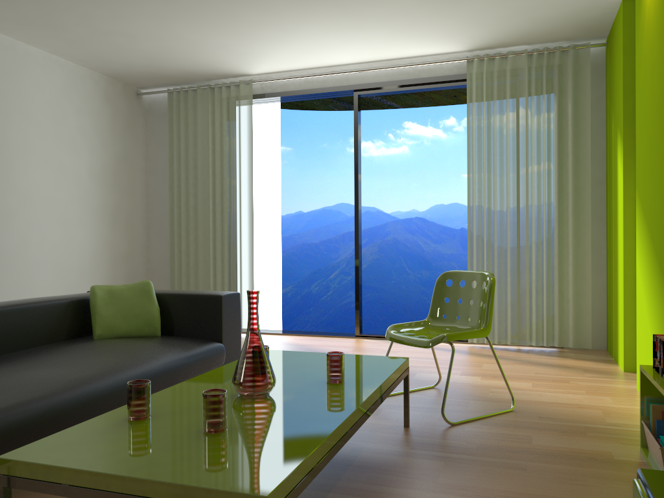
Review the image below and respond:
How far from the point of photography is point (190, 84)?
6125 mm

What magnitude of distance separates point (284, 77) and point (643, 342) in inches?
156

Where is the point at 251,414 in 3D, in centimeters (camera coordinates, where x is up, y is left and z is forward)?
(-56, 27, 194)

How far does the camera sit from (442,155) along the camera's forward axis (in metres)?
11.5

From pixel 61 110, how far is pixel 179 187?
53.5 inches

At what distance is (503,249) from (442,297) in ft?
5.91

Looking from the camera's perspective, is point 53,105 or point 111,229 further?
point 111,229

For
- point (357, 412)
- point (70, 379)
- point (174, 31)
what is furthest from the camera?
point (174, 31)

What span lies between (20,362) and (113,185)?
11.4 feet

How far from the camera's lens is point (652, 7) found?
3.11 metres

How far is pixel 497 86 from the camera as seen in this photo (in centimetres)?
506

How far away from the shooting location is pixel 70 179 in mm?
5330

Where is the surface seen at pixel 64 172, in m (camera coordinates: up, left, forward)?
(0.70, 2.45, 5.26)

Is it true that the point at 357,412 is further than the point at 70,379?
No

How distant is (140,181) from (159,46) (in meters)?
1.79

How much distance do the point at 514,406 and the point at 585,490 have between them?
1033 mm

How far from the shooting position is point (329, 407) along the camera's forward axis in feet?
6.61

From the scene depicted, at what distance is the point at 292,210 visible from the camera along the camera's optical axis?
462 inches

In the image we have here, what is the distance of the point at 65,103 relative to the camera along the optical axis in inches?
208

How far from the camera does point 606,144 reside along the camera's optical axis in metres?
4.88

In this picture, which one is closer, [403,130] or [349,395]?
[349,395]

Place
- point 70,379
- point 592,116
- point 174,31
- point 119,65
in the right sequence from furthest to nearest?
point 119,65 → point 592,116 → point 174,31 → point 70,379

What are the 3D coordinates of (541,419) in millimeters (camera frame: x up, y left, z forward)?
(-888, -1087, 2988)
